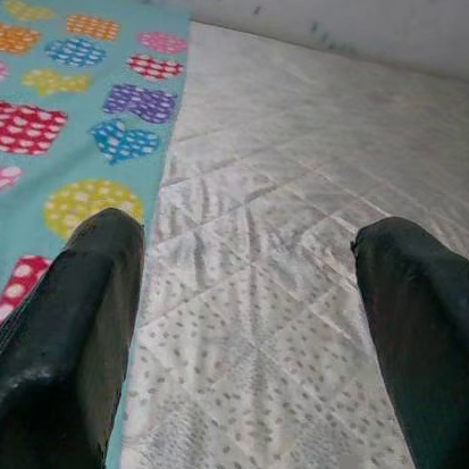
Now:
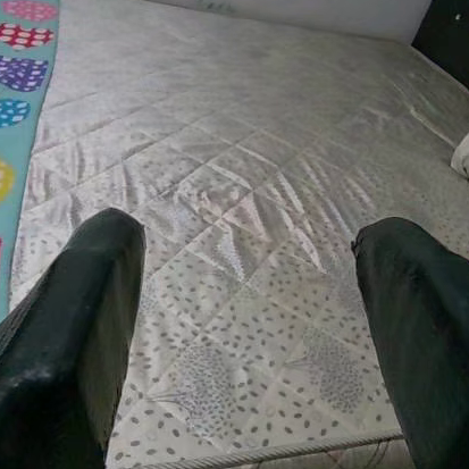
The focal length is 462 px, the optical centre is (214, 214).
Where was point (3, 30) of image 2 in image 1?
[138, 61]
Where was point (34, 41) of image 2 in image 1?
[165, 73]
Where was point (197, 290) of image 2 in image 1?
[321, 357]
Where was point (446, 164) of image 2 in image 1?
out of view
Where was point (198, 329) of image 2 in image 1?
[322, 404]
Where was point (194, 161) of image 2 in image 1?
[318, 212]
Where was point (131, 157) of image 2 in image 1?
[254, 200]
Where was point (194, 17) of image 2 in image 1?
[316, 57]
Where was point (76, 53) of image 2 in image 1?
[203, 88]
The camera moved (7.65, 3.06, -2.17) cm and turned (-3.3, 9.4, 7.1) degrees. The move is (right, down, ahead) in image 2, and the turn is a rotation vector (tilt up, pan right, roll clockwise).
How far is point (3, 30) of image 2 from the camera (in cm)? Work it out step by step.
Match in image 1: (138, 61)
Lens distortion: small
Without the rotation = (138, 61) rotated by (3.3, -9.4, -7.1) degrees = (33, 39)
Parallax in x = 33 - 3 = 30 px
Pixels from centre = 33 - 214 = -181 px
Depth = (focal length · move right - pixels from centre · move ahead) / parallax = (462 · 7.65 - (-181) · (-2.17)) / 30 = (3534.3 - 392.77) / 30 = 3141.53 / 30 = 104.7 cm
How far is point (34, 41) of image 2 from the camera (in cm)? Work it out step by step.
Match in image 1: (165, 73)
Lens distortion: small
Without the rotation = (165, 73) rotated by (3.3, -9.4, -7.1) degrees = (65, 50)
Parallax in x = 65 - 34 = 31 px
Pixels from centre = 65 - 214 = -149 px
Depth = (focal length · move right - pixels from centre · move ahead) / parallax = (462 · 7.65 - (-149) · (-2.17)) / 31 = (3534.3 - 323.33) / 31 = 3210.97 / 31 = 103.6 cm
